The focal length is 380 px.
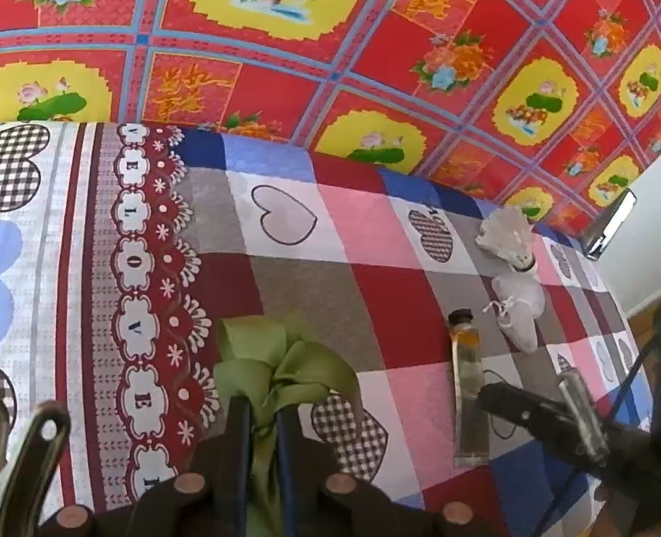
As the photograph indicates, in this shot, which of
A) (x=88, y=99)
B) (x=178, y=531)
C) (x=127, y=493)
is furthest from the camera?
(x=88, y=99)

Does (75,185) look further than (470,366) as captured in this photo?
No

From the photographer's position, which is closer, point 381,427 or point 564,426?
point 564,426

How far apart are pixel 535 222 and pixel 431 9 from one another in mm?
382

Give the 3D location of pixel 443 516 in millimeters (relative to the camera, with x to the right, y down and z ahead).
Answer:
(26, 50, 64)

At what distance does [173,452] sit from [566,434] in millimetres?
190

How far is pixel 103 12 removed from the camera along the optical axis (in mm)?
171

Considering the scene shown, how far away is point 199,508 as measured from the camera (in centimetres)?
6.6

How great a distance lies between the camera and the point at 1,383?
0.119 m

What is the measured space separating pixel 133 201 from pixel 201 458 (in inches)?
7.20

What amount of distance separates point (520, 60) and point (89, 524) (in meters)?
0.420

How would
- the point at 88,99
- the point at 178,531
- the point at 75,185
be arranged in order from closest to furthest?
the point at 178,531, the point at 75,185, the point at 88,99

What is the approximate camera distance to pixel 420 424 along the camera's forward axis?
0.220 m

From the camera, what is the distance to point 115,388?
148 mm

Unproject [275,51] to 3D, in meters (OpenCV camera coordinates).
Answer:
(-0.033, -0.161, 0.245)

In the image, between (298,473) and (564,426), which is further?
(564,426)

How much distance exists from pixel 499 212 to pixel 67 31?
0.414 metres

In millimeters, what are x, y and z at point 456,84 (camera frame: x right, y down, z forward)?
(121, -169, 307)

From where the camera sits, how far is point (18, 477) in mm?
42

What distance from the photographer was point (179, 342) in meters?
0.178

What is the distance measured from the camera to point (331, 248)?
269 mm

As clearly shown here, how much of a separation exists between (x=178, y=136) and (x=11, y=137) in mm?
130

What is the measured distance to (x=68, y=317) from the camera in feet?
0.508
